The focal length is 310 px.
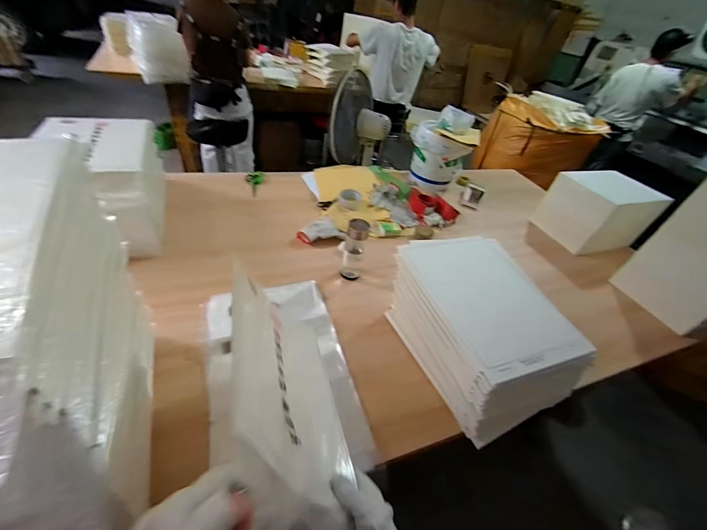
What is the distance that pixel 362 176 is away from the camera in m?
1.35

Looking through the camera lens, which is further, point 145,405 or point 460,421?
point 460,421

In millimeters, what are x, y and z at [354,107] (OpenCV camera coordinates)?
(6, -775, 1523)

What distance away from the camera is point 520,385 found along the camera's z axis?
606mm

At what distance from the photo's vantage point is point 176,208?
43.07 inches

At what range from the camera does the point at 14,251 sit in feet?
0.89

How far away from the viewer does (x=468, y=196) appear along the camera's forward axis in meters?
1.40

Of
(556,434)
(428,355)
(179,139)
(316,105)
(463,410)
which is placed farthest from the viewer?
(316,105)

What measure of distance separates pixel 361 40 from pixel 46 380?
99.96 inches

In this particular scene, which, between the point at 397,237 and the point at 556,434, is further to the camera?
the point at 556,434

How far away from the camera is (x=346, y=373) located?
70.6cm

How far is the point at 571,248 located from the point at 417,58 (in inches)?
67.00

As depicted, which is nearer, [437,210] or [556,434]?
[437,210]

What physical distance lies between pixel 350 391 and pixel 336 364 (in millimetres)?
71

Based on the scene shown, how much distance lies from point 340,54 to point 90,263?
98.81 inches

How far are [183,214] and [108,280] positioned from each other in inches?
27.08

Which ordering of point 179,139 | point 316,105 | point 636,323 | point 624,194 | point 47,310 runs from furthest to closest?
point 316,105
point 179,139
point 624,194
point 636,323
point 47,310

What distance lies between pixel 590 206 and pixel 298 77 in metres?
2.16

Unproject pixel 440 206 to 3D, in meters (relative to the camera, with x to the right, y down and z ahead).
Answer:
(0.354, -0.240, 1.261)

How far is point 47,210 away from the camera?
1.043 ft

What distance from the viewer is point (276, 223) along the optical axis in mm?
1128

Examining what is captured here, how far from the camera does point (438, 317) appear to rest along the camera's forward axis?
25.68 inches

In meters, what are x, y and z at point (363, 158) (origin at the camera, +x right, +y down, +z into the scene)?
(0.051, -0.535, 1.555)
